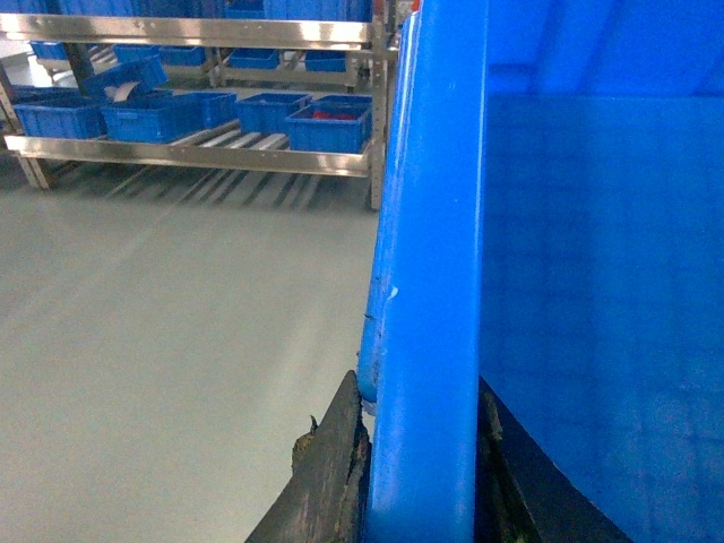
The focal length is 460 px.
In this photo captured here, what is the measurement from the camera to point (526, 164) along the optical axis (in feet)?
0.863

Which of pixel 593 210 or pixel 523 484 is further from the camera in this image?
pixel 593 210

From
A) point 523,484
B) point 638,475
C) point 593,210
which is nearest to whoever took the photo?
point 523,484

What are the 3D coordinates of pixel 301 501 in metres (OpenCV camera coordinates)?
(-0.010, 0.032, 0.067)

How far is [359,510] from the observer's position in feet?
0.225

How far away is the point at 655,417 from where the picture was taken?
214 millimetres

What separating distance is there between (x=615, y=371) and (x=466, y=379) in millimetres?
188

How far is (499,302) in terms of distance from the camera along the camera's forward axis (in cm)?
25.0

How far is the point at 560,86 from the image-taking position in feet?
0.896

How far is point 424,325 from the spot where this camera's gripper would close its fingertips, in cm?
3.2

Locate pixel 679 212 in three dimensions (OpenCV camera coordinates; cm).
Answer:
(16.8, -3.8, 25.0)

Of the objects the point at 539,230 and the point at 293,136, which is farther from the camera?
the point at 293,136

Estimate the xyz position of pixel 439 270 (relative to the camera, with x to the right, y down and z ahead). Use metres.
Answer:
(0.011, -0.002, 0.075)

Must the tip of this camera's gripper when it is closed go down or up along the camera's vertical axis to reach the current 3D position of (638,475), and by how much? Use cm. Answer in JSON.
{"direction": "down", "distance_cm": 6.6}

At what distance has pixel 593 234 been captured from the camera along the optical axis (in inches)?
9.59

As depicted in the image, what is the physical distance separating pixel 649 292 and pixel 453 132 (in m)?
0.202

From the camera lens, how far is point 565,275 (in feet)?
0.790

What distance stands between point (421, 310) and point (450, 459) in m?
0.023

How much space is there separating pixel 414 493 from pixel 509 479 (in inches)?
0.61

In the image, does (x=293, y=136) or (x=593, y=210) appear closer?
(x=593, y=210)

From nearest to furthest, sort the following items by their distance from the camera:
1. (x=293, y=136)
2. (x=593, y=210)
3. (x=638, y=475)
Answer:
(x=638, y=475), (x=593, y=210), (x=293, y=136)

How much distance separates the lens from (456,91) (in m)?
0.089

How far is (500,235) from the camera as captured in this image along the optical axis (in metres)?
0.262

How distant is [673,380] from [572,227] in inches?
3.53

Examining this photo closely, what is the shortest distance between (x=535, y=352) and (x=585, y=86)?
16.4cm

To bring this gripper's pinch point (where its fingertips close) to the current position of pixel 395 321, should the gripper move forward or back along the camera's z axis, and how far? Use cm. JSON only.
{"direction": "back", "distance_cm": 2.7}

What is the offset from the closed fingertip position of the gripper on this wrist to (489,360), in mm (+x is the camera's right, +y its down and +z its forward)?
(52, 19, 137)
